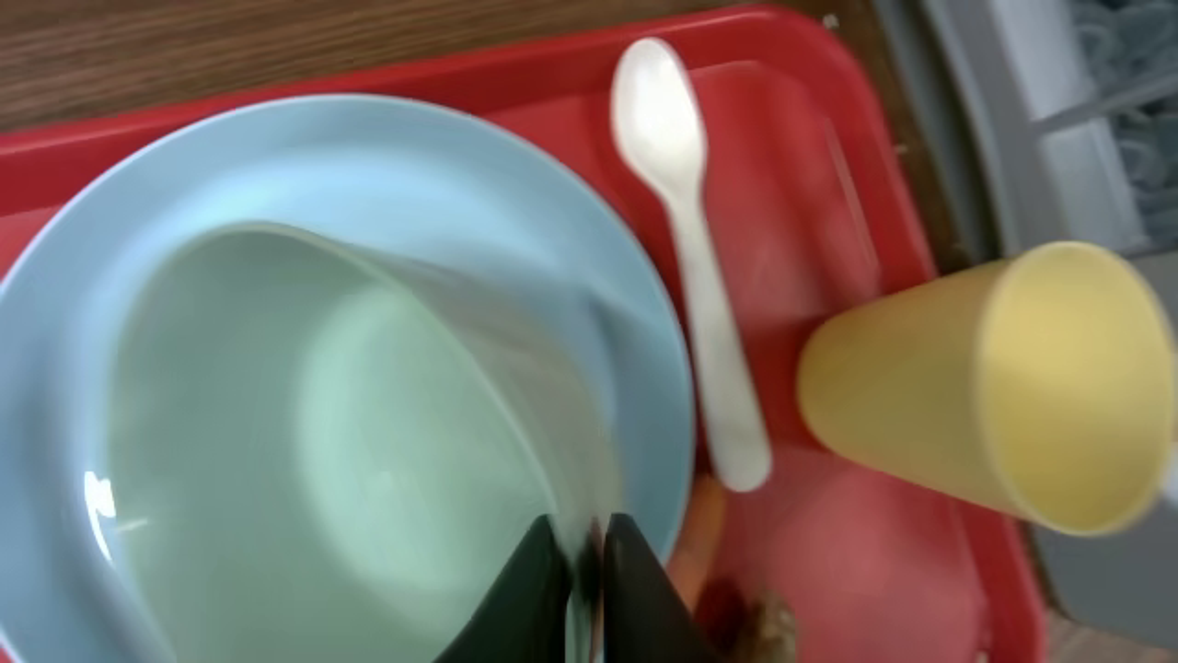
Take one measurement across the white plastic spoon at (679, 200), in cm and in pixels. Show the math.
Actual size ~ 15.6 cm
Edge pixels: (632, 44), (764, 479)
Apparent size = sqrt((764 - 632)**2 + (479 - 44)**2) = 455 px
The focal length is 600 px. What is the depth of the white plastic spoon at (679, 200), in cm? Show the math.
Distance from the camera = focal length * actual size / apparent size = 600 * 15.6 / 455 = 20.6 cm
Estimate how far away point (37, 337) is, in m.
0.144
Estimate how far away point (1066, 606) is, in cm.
26.0
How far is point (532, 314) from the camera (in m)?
0.192
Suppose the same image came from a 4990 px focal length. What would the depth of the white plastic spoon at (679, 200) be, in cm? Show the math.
Distance from the camera = focal length * actual size / apparent size = 4990 * 15.6 / 455 = 171.1 cm
